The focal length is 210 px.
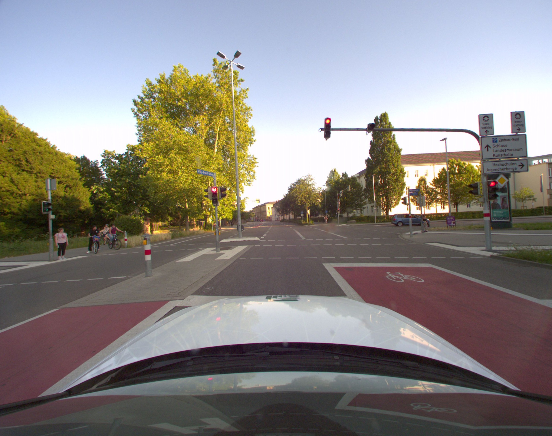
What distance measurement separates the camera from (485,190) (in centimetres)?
1750

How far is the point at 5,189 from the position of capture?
75.9 ft

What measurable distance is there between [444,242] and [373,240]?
12.1 ft

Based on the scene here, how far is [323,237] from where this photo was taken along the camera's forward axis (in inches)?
632

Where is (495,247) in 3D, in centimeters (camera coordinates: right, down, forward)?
(957, 137, 918)

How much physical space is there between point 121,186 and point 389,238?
46290 mm

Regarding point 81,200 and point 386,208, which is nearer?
point 81,200

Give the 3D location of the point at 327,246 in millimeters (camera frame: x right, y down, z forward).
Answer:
(2597, 1584, 11209)

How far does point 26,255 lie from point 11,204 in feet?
59.2

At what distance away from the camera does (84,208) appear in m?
29.7

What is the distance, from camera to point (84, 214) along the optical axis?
3043cm

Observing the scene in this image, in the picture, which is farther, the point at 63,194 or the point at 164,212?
the point at 164,212

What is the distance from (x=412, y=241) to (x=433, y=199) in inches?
1373

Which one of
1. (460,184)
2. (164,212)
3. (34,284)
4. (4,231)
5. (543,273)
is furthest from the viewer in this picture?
(164,212)

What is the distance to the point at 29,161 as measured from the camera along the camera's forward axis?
26233 mm

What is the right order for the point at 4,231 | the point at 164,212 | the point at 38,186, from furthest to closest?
the point at 164,212 → the point at 38,186 → the point at 4,231

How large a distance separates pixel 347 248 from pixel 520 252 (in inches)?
229

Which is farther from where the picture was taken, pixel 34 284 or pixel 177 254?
pixel 177 254

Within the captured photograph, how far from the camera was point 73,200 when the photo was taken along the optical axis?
88.1 feet

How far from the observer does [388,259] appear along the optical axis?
7.58m

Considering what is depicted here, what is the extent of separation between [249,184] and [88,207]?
25.5 m

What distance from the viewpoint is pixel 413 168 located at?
5141cm

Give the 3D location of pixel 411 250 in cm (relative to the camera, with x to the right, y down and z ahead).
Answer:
(617, 154, 968)
